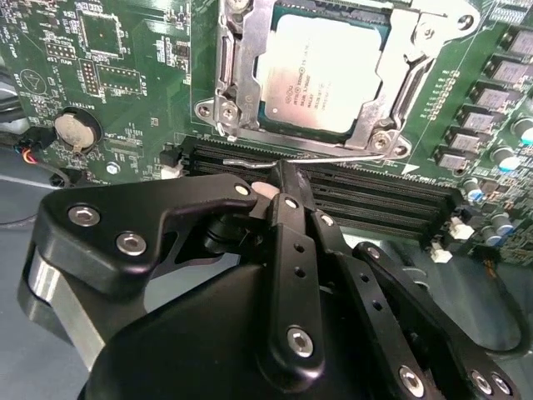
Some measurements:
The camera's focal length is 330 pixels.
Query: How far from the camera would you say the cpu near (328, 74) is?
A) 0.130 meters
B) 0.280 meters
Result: A
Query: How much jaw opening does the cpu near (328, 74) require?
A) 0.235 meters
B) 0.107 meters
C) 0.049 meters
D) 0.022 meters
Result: C
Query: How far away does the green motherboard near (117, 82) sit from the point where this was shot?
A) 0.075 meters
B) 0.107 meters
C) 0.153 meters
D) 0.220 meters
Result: C
